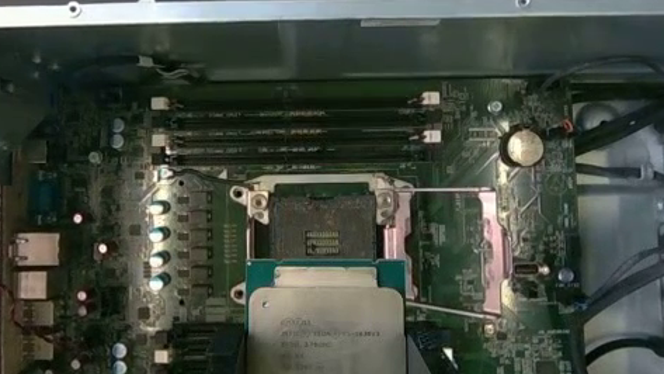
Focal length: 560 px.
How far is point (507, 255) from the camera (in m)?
0.308
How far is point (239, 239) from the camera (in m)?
0.312
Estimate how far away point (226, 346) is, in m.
0.143
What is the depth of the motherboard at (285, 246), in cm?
30.0
